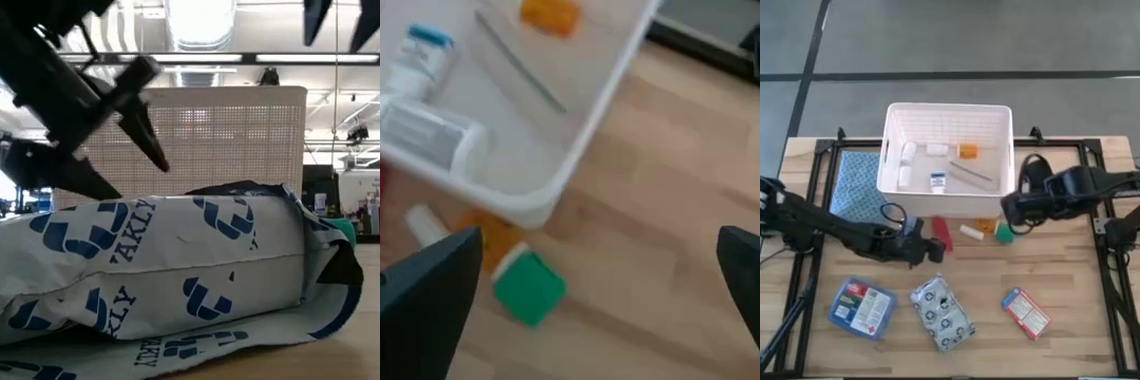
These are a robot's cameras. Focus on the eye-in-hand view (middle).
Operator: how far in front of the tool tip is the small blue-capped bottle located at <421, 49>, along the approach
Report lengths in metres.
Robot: around 0.309 m
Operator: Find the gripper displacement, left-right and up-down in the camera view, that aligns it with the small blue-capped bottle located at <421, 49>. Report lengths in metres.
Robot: 0.177 m to the left / 0.059 m up
